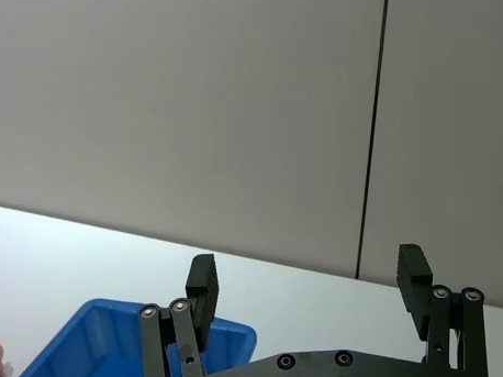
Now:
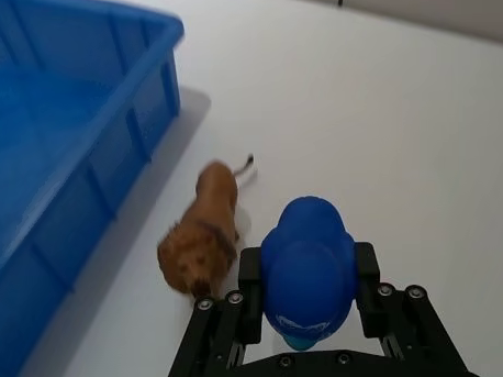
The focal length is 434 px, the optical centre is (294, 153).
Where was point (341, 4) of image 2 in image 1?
[357, 278]
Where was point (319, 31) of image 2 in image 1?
[344, 304]
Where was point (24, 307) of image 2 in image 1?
out of view
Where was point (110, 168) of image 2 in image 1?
out of view
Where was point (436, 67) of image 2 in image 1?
hidden
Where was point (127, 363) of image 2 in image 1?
out of view
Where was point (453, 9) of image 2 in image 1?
[444, 280]
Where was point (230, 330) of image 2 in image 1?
on the gripper
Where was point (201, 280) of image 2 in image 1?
out of view
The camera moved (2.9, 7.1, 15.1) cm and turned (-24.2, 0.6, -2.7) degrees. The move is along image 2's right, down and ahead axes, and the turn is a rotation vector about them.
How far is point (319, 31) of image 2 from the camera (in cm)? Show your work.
Same point in image 1: (344, 304)
Lens distortion: small
Without the rotation = (344, 304) rotated by (24.2, -0.6, 2.7) degrees = (334, 117)
Shift in y = 117 - 31 = 86 px
Pixels from centre = 117 - 153 = -36 px
Depth = (focal length * move down - pixels from centre * move ahead) / shift = (434 * 7.1 - (-36) * 15.1) / 86 = (3081.4 - (-543.6)) / 86 = 3625 / 86 = 42.2 cm
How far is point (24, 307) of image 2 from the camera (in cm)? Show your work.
Same point in image 1: out of view, so can't triangulate
Estimated depth ~ 19.4 cm
